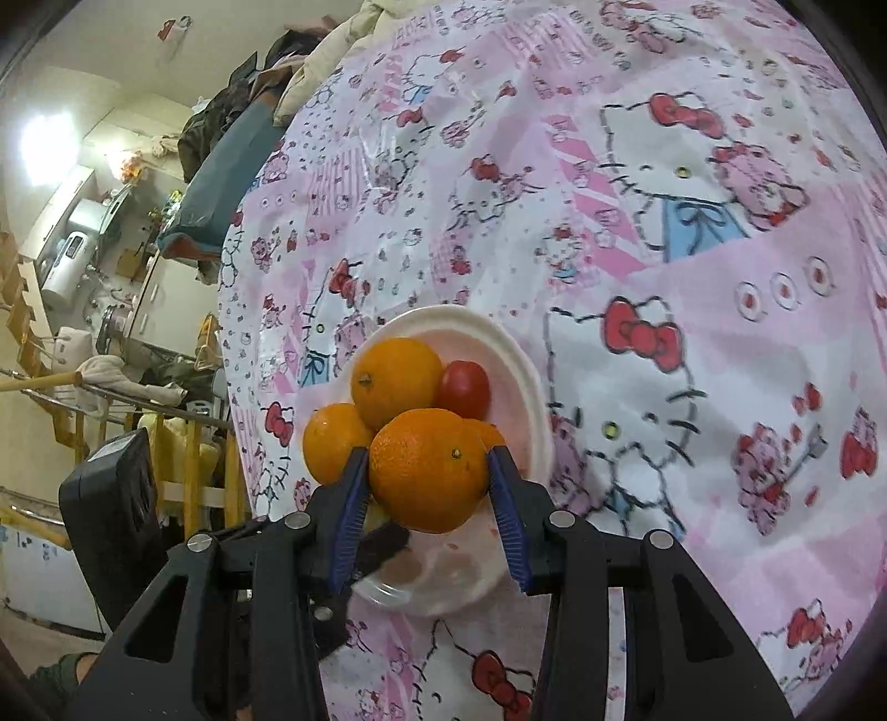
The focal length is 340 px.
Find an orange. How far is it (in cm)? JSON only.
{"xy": [430, 469], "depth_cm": 10.5}
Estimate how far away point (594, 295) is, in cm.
15.8
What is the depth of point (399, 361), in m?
0.204
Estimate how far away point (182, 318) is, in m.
1.954
